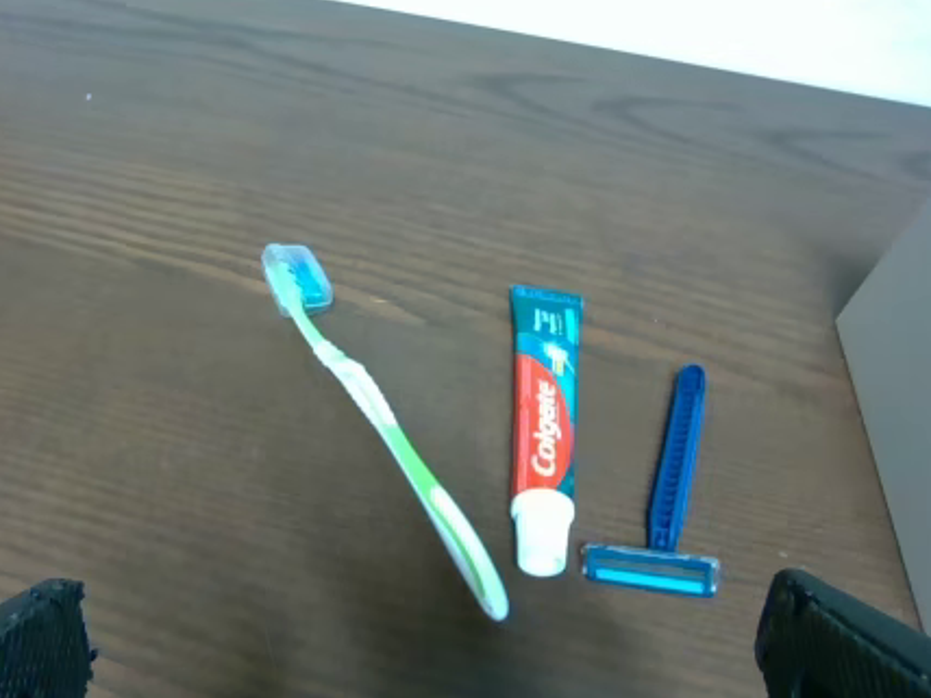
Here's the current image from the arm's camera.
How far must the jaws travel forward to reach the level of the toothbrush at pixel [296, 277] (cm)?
Approx. 23.2cm.
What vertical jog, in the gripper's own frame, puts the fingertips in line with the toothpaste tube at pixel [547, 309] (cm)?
Down: 4.6cm.
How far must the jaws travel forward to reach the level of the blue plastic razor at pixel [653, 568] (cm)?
Approx. 11.6cm.
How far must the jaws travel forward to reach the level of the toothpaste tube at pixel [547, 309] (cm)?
Approx. 22.6cm.
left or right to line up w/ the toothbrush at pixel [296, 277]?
Left.
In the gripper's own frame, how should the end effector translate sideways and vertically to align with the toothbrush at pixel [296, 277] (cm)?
Left: 5.0cm, down: 3.2cm.
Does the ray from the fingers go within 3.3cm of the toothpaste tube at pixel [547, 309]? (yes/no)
No.
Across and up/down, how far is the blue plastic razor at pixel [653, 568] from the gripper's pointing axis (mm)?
Right: 84mm, down: 97mm.
